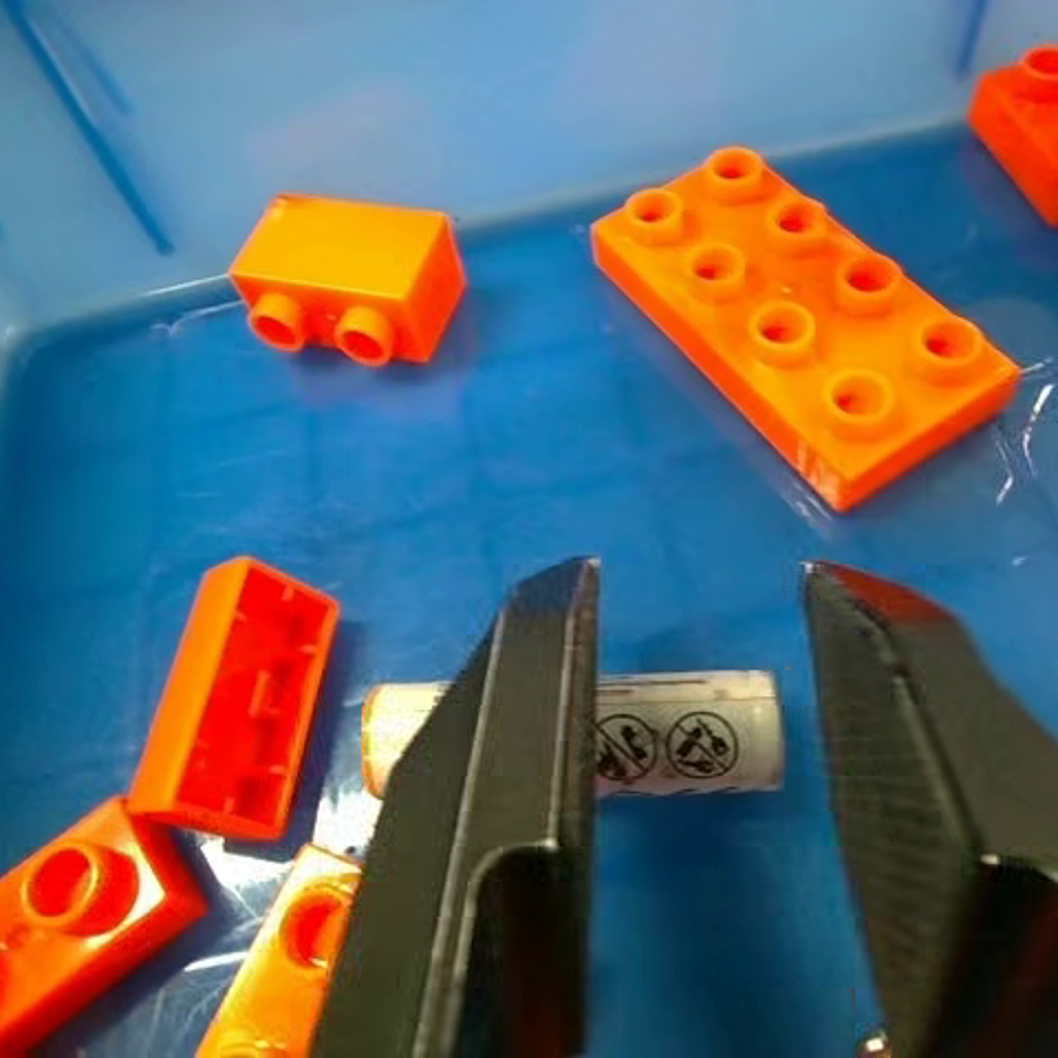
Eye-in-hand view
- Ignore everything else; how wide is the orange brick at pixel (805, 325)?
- About 3.2 cm
